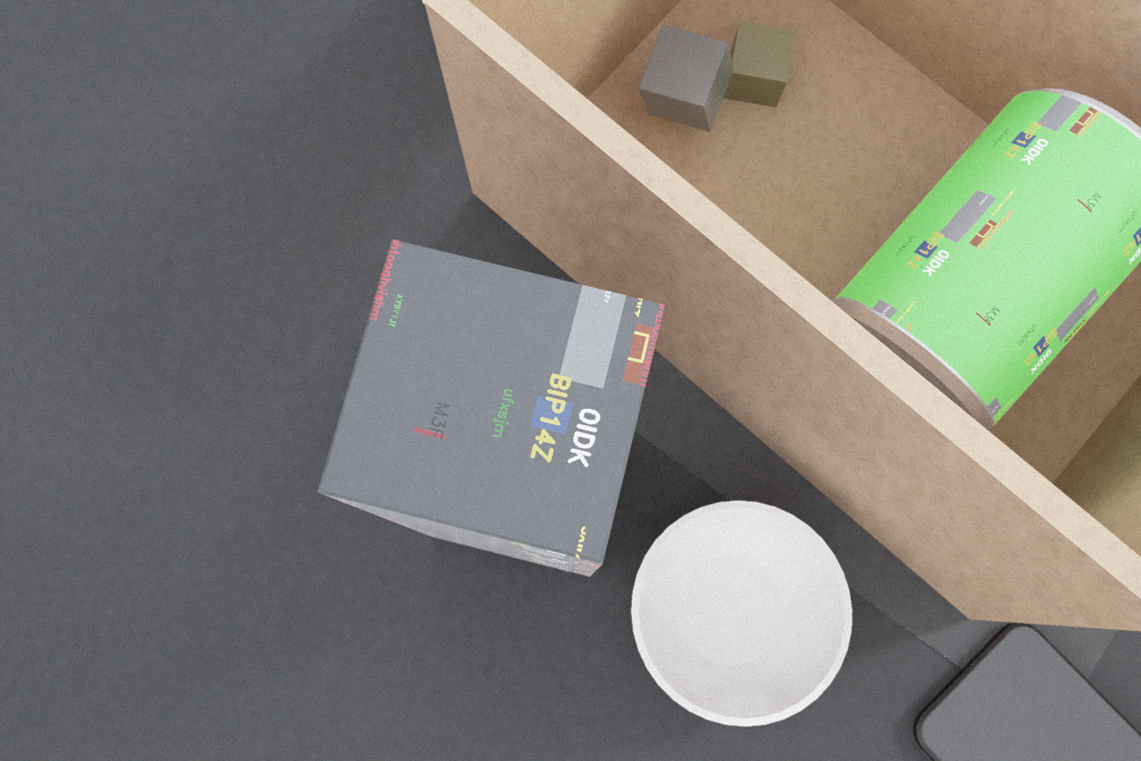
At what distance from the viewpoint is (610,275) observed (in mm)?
453

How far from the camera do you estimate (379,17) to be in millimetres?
534

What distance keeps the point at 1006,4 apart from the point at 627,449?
0.30 meters

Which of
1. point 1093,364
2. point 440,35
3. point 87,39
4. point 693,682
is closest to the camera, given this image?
point 440,35

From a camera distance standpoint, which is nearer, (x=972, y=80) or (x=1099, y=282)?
(x=1099, y=282)

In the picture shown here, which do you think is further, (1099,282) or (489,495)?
(1099,282)

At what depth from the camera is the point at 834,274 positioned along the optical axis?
50.4cm

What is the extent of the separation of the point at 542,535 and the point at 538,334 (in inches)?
2.00

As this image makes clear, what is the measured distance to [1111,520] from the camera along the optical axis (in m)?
0.39

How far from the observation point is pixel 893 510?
0.42 m

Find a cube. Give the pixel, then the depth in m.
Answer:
(759, 63), 0.496 m

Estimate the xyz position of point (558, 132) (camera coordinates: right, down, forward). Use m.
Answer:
(-0.004, -0.082, 0.355)

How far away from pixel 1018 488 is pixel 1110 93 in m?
0.22

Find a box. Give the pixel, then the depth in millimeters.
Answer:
(493, 406), 270 millimeters

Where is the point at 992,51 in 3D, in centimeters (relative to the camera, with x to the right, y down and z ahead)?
(18.6, -14.6, 47.5)

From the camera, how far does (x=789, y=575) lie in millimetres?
472

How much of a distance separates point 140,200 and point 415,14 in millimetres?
162

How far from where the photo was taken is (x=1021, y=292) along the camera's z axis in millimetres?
367

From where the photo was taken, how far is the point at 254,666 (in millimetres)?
474
